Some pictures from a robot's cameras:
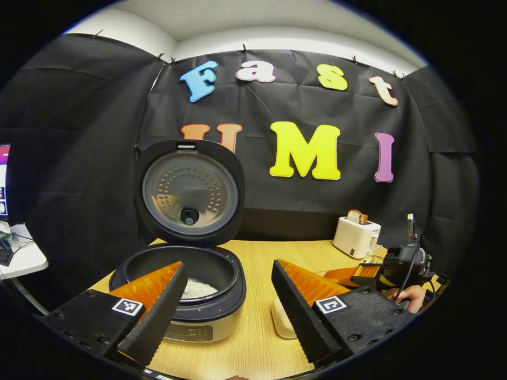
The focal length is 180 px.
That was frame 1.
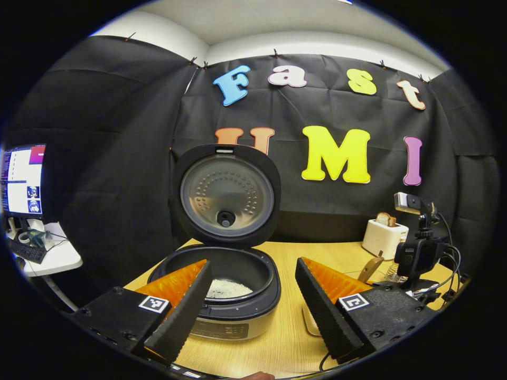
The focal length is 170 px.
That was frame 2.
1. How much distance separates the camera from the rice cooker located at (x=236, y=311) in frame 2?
Looks like 14.8 centimetres.
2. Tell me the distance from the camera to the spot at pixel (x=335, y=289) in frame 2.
7.9 centimetres, roughly.
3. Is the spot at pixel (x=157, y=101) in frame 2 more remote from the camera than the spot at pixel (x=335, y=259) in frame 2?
yes
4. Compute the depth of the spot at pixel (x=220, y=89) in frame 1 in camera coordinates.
It's 75.7 centimetres away.
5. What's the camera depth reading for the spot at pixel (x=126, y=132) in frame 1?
Roughly 67.7 centimetres.
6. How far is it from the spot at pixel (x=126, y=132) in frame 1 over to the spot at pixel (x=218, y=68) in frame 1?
Around 68.2 centimetres.
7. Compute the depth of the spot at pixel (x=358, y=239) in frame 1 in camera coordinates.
Roughly 54.6 centimetres.
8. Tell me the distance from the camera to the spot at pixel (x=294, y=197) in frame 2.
Close to 73.3 centimetres.
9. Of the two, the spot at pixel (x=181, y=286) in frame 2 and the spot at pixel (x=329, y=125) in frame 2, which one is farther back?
Farther: the spot at pixel (x=329, y=125) in frame 2
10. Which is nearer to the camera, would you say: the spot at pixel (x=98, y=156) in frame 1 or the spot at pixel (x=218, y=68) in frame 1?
The spot at pixel (x=98, y=156) in frame 1 is closest.
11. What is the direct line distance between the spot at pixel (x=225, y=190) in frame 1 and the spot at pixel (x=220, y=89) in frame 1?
roughly 77.2 centimetres
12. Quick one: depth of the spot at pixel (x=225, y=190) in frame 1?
Approximately 30.3 centimetres.
